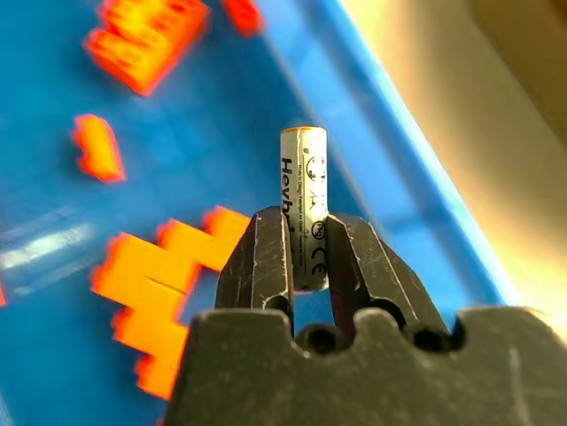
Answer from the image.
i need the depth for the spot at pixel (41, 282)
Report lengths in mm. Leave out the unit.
158

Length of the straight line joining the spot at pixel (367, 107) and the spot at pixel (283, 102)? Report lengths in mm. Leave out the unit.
51

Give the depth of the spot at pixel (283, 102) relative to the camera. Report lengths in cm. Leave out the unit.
20.7

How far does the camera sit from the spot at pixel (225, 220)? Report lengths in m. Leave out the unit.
0.168

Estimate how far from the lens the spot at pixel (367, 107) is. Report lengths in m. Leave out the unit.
0.183

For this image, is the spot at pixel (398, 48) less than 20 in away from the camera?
Yep.

